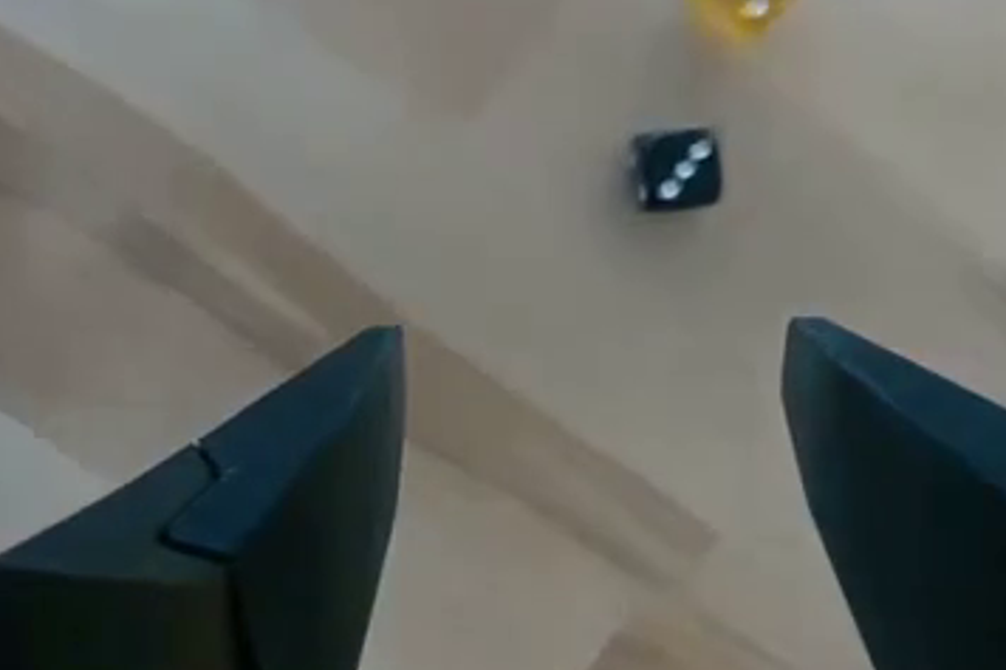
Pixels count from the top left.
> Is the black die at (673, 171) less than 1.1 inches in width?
yes
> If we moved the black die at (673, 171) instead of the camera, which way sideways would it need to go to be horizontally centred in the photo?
left
